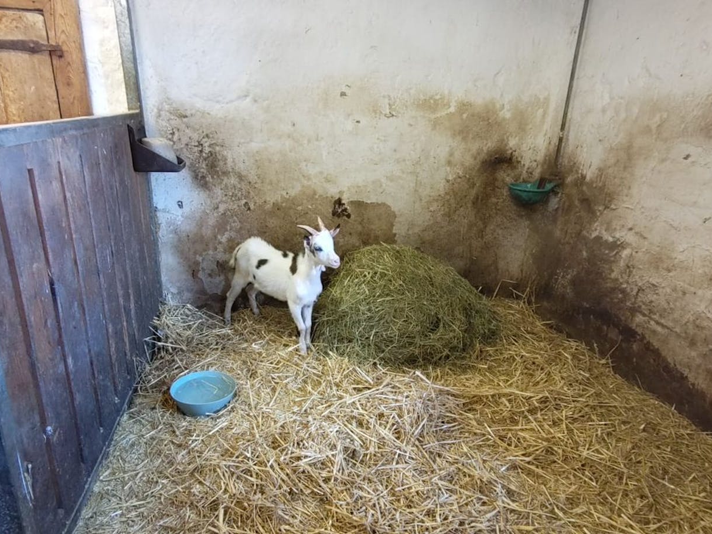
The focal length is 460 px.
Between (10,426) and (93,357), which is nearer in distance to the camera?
(10,426)

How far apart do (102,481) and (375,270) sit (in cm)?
188

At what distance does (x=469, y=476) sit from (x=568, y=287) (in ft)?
5.88

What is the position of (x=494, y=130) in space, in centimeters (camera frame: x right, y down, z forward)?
(103, -101, 341)

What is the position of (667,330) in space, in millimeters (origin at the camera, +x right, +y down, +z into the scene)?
(1760, 362, 2613)

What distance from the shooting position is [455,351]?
2.91 meters

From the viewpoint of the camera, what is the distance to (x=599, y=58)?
3.02 m

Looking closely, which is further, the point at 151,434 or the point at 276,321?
the point at 276,321

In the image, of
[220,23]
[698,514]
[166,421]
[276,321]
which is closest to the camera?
[698,514]

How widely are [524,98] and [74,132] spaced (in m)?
2.89

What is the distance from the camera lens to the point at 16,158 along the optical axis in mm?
1415

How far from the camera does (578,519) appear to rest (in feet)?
6.31

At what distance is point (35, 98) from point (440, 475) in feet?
9.87

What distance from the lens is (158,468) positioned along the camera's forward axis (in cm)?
208

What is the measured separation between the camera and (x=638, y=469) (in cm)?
217

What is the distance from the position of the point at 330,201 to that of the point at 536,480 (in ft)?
7.15

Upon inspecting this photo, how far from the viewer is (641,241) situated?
2.73 metres

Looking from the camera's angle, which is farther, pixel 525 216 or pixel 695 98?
pixel 525 216

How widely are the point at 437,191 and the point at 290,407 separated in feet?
6.40

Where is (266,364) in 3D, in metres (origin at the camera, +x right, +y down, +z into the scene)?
(-0.56, 0.60, 2.82)

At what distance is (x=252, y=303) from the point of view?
11.1ft

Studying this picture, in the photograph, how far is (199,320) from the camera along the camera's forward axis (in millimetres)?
3246

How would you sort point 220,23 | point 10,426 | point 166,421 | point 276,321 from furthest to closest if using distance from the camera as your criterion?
1. point 276,321
2. point 220,23
3. point 166,421
4. point 10,426
